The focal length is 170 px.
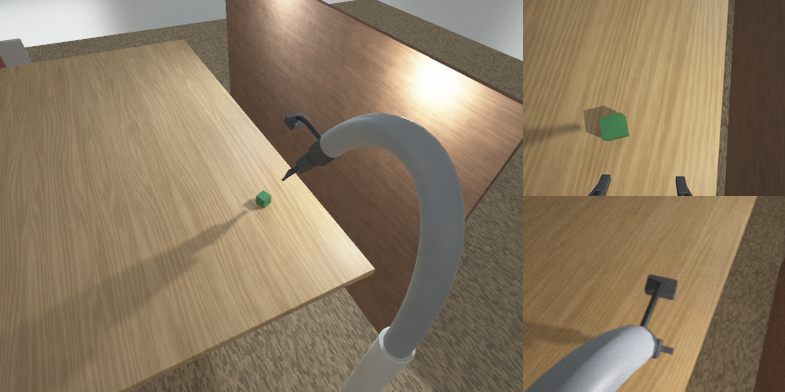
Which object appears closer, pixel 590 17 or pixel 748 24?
pixel 590 17

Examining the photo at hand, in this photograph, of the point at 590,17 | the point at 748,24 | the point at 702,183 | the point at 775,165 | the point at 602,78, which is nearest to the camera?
the point at 702,183

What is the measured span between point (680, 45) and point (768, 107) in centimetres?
58.8

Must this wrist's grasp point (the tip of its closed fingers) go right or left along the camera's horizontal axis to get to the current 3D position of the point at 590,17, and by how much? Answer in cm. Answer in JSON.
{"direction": "left", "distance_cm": 13.6}

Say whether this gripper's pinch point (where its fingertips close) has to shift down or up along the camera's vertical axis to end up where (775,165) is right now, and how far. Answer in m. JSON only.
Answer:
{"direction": "down", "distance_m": 0.174}

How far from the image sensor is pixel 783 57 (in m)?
0.69

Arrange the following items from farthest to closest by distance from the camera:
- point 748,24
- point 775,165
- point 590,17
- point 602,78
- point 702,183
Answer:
point 748,24
point 775,165
point 590,17
point 602,78
point 702,183

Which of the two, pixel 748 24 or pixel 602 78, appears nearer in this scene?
pixel 602 78

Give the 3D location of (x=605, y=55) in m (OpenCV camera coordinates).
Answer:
(-0.104, -0.090, 0.365)

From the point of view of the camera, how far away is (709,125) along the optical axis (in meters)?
0.32

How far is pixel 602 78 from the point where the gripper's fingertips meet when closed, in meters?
0.24

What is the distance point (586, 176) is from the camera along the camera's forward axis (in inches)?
11.82

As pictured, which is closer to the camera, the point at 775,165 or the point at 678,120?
the point at 678,120

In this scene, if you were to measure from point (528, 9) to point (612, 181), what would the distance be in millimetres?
436

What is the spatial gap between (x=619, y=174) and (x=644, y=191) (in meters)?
0.05

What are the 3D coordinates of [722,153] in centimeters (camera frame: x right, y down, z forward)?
(44.7, 36.2, 112.2)

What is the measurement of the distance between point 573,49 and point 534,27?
0.388ft

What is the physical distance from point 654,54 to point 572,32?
0.19 meters

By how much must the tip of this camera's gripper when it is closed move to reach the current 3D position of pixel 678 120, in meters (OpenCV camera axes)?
(0.056, -0.033, 0.157)

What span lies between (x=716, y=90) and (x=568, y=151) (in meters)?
0.30

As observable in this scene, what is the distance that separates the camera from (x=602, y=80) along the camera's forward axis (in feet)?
1.15

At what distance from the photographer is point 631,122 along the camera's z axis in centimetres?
32.3

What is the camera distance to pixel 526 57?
1.220ft

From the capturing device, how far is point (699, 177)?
29.2 cm

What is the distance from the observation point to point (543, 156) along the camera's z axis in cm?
31.3

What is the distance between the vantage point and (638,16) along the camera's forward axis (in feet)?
1.28

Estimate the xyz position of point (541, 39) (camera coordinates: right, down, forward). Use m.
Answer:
(-0.251, -0.131, 0.383)
